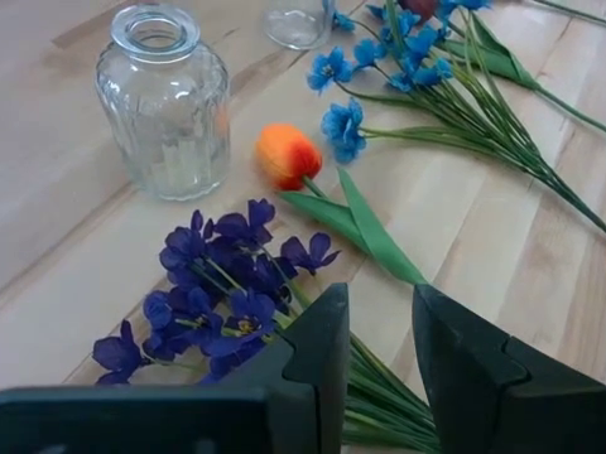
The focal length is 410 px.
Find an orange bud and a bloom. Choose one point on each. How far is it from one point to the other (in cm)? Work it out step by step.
Orange bud: at (287, 153), depth ~ 24.6 cm
Bloom: at (332, 68), depth ~ 27.9 cm
Difference across the image ~ 7.0 cm
Depth difference = 27.9 - 24.6 = 3.3 cm
Distance = sqrt(difference across the image**2 + depth difference**2) = sqrt(7.0**2 + 3.3**2) = 7.7 cm
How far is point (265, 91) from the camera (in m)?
0.302
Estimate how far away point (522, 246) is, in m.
0.289
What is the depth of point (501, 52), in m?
0.382
